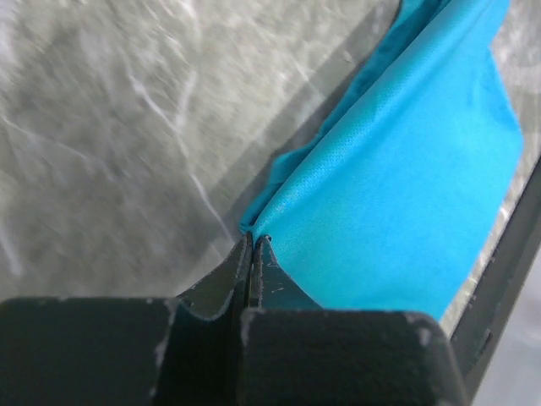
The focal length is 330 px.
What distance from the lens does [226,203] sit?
0.557 ft

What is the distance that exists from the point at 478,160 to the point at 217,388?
306 millimetres

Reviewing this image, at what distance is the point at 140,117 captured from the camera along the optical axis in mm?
139

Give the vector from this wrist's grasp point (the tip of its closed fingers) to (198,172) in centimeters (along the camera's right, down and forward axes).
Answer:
(-2.8, -3.3, 0.9)

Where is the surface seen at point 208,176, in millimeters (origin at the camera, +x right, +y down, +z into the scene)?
(-30, -14, 162)

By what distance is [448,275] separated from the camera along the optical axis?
297 mm

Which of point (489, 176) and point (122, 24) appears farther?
point (489, 176)

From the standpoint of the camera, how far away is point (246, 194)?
176 millimetres

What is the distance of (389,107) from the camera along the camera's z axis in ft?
0.62

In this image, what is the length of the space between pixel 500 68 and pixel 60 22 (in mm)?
369

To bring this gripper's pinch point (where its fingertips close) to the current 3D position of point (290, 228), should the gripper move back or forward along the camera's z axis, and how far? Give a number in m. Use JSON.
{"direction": "forward", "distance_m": 0.034}

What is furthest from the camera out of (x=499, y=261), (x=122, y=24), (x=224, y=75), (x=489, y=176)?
(x=499, y=261)

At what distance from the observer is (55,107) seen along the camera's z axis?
12.2 centimetres

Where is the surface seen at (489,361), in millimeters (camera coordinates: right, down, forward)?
(285, 202, 422)

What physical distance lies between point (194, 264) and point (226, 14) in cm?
12.0

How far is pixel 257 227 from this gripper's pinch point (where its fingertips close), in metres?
0.01

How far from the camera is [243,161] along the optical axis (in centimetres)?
17.2

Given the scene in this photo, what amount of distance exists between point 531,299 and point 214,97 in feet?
1.87

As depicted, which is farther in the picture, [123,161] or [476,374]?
[476,374]

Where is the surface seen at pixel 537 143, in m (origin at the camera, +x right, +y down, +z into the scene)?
(0.336, -0.077, 0.411)

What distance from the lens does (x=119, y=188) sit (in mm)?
139

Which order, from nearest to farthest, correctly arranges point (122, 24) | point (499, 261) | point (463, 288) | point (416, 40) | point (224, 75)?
point (122, 24) → point (224, 75) → point (416, 40) → point (463, 288) → point (499, 261)

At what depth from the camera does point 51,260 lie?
12.9 cm

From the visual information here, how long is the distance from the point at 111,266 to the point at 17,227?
37 mm

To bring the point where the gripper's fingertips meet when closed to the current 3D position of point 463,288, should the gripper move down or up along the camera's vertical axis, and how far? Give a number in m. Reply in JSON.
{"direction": "down", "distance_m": 0.073}

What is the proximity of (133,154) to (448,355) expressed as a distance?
0.14 metres

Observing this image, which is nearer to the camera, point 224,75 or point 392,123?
point 224,75
